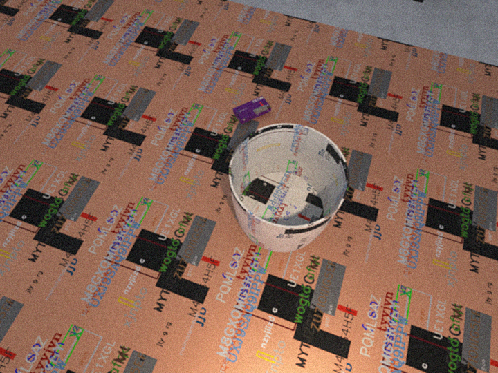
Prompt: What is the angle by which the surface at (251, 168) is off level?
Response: 85 degrees

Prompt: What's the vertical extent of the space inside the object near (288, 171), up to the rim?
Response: 4.0 inches

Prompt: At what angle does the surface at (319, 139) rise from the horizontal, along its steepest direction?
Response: 89 degrees

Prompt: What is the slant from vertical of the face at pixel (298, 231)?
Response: 0 degrees

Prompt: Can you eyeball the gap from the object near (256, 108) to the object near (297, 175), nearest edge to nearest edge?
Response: 3.6 inches

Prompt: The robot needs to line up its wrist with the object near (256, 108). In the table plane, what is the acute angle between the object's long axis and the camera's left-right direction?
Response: 29 degrees

